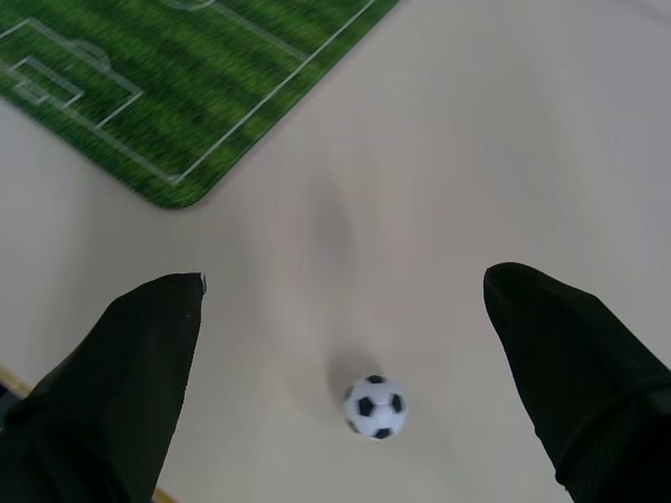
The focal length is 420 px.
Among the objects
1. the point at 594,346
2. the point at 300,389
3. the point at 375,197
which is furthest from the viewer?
the point at 375,197

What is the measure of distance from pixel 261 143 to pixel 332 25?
10.0 cm

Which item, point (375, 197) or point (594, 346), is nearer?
point (594, 346)

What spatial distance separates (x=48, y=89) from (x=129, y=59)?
4.3 cm

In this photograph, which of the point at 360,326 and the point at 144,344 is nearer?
the point at 144,344

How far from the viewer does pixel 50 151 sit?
0.635ft

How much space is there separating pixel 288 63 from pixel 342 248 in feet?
0.392

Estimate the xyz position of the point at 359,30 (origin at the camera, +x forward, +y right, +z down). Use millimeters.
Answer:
(252, 18, -135)

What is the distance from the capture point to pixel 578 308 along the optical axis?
7.1cm

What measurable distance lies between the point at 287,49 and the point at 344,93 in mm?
45

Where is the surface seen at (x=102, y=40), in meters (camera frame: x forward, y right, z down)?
(0.226, -0.125, -0.117)

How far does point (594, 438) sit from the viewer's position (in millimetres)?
63

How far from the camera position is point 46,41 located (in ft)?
0.725

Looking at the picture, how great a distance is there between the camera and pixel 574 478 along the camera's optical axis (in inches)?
2.64

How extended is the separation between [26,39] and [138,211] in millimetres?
127

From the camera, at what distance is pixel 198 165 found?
19.8cm

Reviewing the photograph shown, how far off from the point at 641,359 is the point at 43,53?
28.0 centimetres

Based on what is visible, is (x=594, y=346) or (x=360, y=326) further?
(x=360, y=326)

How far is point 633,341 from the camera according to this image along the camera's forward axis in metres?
0.064

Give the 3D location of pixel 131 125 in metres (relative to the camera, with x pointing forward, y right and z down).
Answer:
(0.204, -0.098, -0.063)

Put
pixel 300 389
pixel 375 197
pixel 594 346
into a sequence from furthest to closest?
pixel 375 197
pixel 300 389
pixel 594 346

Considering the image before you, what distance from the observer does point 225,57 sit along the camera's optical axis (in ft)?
0.758

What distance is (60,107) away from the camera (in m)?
0.204
